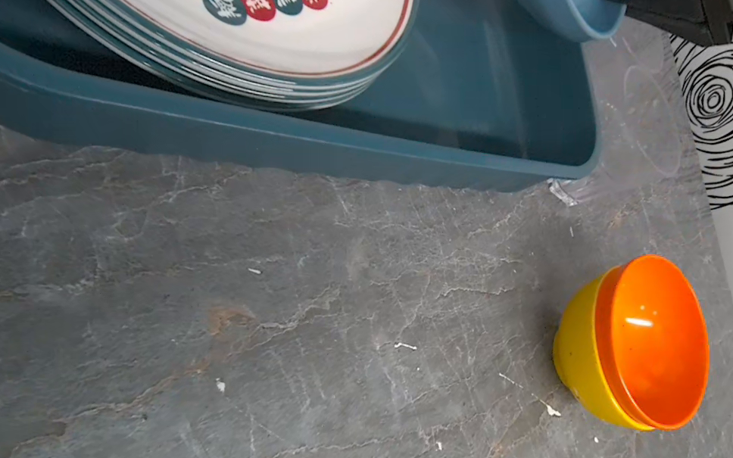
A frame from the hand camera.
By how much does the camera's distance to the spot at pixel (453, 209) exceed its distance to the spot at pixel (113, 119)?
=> 152mm
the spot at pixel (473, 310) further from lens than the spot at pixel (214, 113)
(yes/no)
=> Yes
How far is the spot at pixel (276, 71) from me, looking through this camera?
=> 250mm
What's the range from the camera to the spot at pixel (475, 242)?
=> 351mm
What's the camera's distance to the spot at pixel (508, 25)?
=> 411mm
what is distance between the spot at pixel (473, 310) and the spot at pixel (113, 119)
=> 219mm
